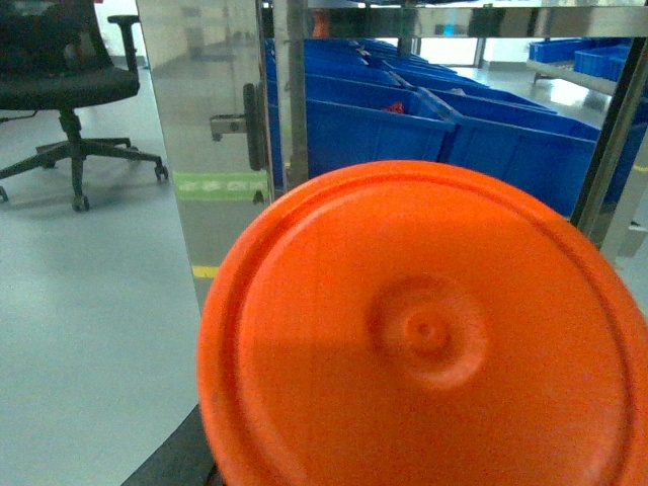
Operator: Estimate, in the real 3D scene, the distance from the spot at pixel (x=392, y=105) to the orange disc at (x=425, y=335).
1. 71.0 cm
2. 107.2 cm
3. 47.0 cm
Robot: 2
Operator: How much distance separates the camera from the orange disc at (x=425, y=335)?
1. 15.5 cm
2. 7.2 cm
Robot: 2
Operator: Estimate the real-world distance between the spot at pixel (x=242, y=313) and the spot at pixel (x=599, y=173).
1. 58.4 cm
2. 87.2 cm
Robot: 2
